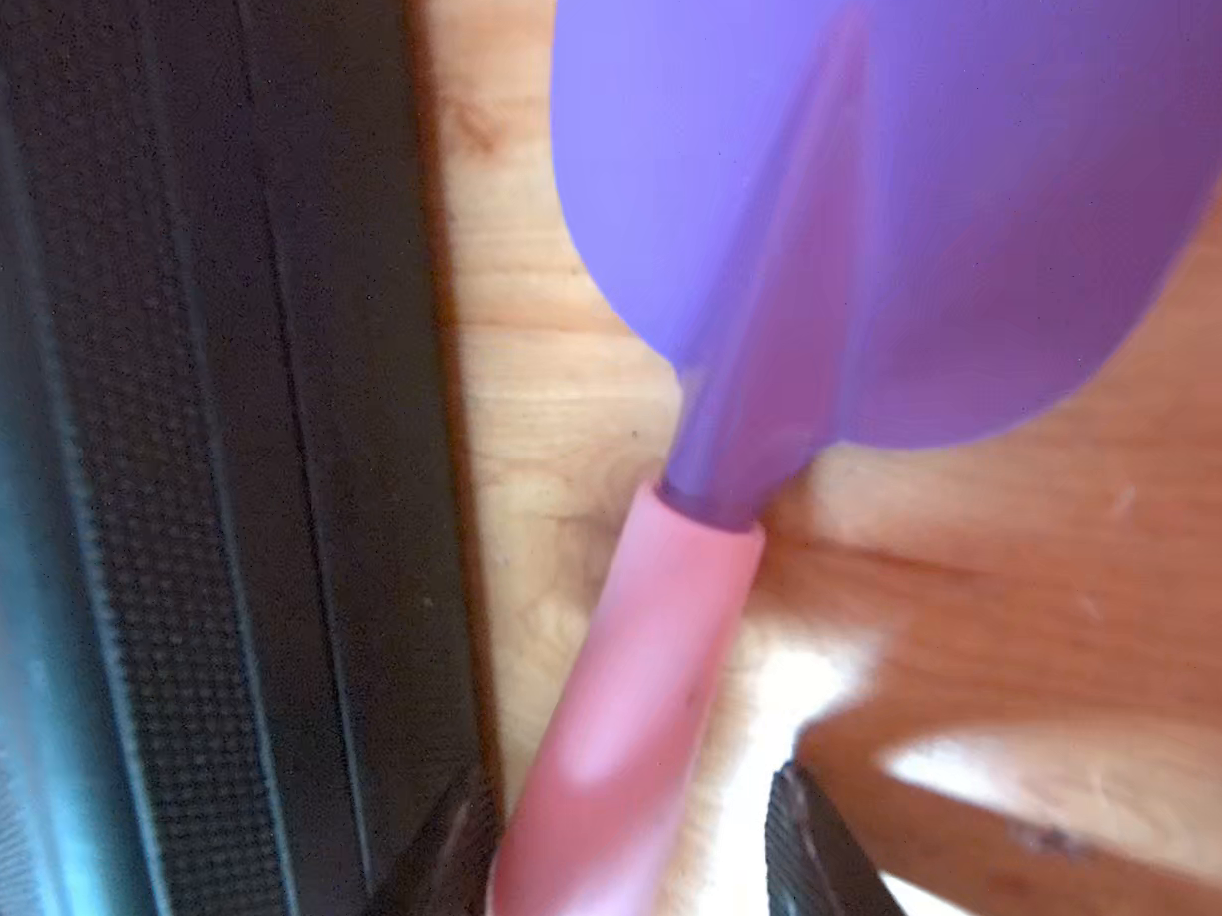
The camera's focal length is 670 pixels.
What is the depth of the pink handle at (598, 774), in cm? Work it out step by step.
True size ≈ 1.9 cm
Endpoints: (537, 754), (683, 802)
Apparent size = √((683 - 537)² + (802 - 754)²) = 154 px
Depth = focal length × true size / apparent size = 670 × 1.9 / 154 = 8.3 cm
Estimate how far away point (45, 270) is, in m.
0.074
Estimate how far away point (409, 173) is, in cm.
10.8
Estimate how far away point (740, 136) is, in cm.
7.8
